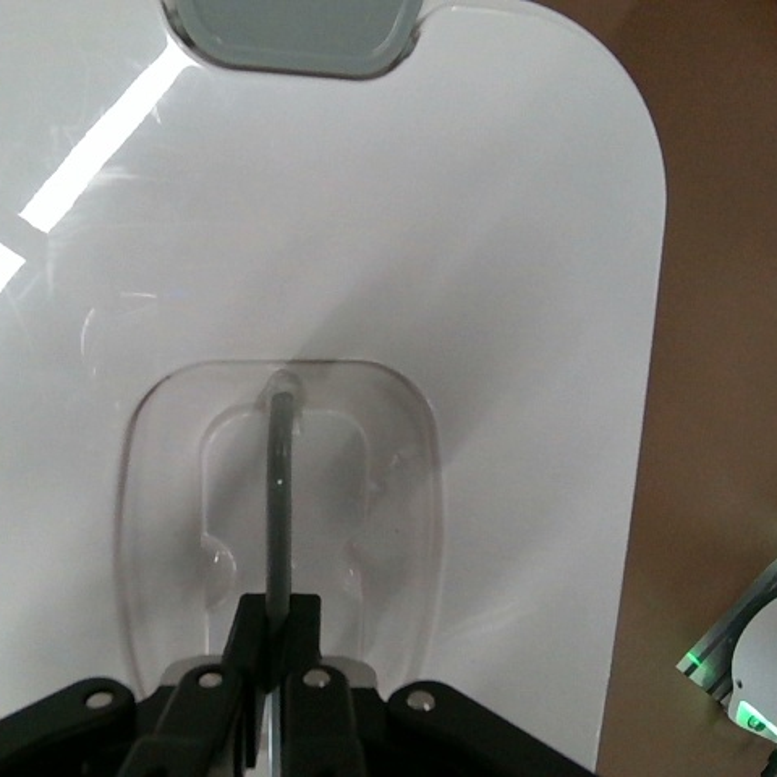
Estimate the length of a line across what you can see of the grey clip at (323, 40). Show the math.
Physical size: about 6.1 cm
Edges: (180, 40), (415, 40)
Size in pixels = 415 - 180 = 235 px
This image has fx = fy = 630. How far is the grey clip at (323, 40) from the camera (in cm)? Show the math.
Depth = focal length * physical size / size in pixels = 630 * 6.1 / 235 = 16.4 cm
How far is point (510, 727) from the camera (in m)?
0.103
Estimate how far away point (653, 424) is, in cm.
53.7
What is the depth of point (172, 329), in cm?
18.0
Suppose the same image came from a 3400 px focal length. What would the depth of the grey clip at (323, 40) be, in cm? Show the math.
Depth = focal length * physical size / size in pixels = 3400 * 6.1 / 235 = 88.3 cm
